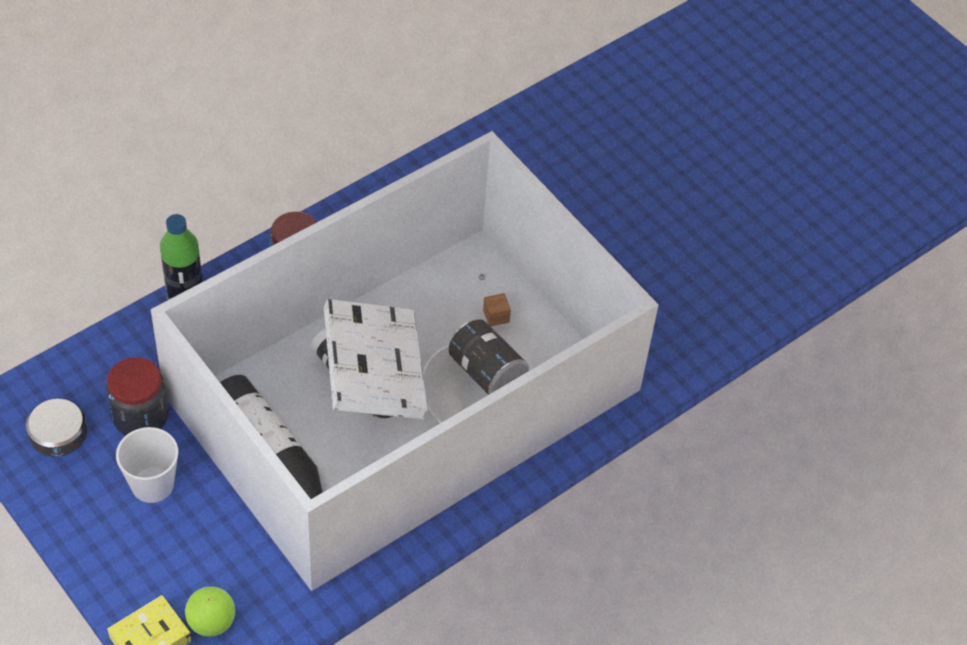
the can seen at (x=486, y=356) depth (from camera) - 274 cm
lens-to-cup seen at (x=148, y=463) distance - 273 cm
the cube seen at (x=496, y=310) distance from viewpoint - 289 cm
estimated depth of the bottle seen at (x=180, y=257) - 280 cm
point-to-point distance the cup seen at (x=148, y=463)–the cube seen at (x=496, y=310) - 58 cm
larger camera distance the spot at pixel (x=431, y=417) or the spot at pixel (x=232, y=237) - the spot at pixel (x=232, y=237)
